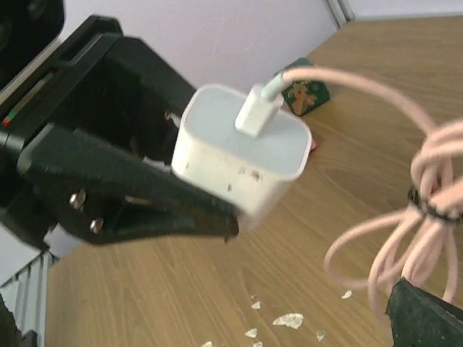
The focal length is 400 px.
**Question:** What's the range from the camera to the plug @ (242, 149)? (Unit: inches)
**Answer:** Around 5.0 inches.

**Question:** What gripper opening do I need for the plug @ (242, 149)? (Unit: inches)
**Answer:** Around 1.6 inches.

